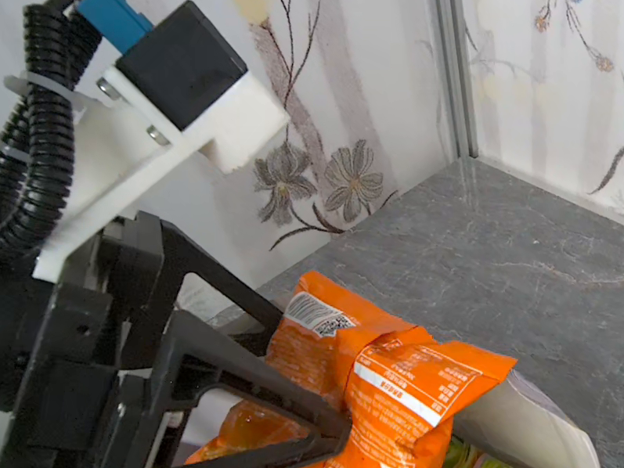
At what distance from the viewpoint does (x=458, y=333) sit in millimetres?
565

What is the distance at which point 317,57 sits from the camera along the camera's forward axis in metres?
0.719

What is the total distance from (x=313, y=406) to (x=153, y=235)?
99 millimetres

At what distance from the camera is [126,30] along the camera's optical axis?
19.6 centimetres

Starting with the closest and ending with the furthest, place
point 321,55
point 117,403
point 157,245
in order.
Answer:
point 117,403
point 157,245
point 321,55

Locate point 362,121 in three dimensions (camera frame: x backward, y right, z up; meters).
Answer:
(-0.784, 0.080, 0.147)

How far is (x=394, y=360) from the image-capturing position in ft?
0.723

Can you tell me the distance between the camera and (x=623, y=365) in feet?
1.500

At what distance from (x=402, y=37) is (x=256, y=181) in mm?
273

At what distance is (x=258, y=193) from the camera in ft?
2.439

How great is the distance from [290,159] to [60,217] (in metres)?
0.561

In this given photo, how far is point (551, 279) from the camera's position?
0.578 meters

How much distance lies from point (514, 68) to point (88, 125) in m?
0.650

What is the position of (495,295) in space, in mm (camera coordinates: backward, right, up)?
(-588, 212, -65)

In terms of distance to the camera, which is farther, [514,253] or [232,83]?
[514,253]

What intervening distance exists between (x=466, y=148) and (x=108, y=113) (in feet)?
2.416

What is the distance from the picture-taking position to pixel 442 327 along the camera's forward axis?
578 millimetres

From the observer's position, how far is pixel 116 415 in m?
0.175

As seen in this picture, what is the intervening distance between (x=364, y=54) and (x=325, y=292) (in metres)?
0.529

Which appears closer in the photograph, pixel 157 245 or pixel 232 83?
pixel 232 83

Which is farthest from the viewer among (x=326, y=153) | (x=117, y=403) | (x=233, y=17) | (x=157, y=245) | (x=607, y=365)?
(x=326, y=153)

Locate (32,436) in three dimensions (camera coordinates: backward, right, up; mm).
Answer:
(-184, -77, -57)

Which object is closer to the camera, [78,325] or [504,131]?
[78,325]
